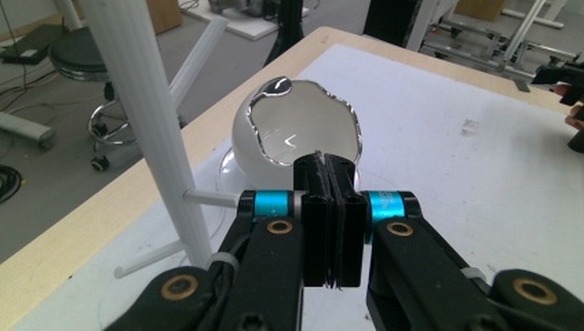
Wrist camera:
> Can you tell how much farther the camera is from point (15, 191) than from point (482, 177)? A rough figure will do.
roughly 0.71 meters
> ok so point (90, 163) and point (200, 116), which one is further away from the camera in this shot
point (90, 163)
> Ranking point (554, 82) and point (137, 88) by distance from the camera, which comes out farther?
point (554, 82)
